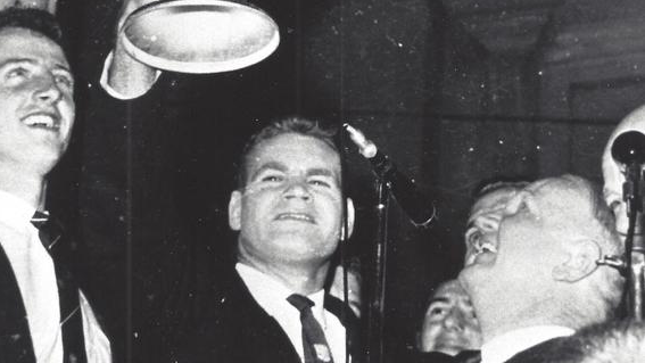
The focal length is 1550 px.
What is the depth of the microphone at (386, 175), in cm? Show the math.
Edge pixels: (347, 123), (427, 226)
Physical span across the view ≈ 23.8 cm
Apparent span = sqrt((427 - 347)^2 + (226 - 123)^2) = 130 px
Depth = focal length * physical span / apparent span = 1550 * 23.8 / 130 = 283.8 cm
